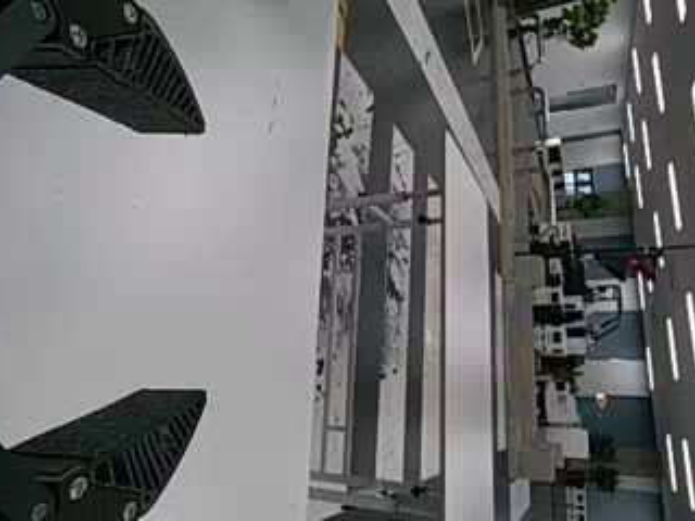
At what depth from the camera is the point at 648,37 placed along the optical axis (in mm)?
8793

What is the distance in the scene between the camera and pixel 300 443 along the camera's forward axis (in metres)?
0.596

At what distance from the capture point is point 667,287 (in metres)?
8.630

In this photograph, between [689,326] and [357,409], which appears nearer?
[357,409]

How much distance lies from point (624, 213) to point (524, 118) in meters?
5.412

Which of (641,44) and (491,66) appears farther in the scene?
(641,44)

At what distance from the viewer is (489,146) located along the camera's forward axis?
645.5cm

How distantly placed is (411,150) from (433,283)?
3.349ft

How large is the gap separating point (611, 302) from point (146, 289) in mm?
13108

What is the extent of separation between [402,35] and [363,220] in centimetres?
175.8

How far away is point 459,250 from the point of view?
4.574 ft

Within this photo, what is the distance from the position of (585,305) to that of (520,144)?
14.648 ft

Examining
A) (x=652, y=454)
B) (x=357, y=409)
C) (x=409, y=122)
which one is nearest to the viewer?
(x=357, y=409)

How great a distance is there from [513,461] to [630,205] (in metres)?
8.380

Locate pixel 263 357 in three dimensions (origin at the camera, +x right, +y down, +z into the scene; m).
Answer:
(-0.094, 0.110, 0.544)

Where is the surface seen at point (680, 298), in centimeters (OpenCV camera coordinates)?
(572.4, 65.4, 773.1)

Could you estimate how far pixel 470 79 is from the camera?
18.659 ft

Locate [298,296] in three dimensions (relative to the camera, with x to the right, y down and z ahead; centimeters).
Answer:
(-6.2, 4.6, 61.3)

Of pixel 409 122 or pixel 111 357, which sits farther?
pixel 409 122

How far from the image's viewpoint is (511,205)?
22.062ft

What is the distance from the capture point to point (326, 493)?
1436 millimetres

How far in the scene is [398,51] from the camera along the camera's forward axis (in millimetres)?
3367

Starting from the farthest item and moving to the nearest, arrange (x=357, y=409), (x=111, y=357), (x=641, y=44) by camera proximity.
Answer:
(x=641, y=44), (x=357, y=409), (x=111, y=357)
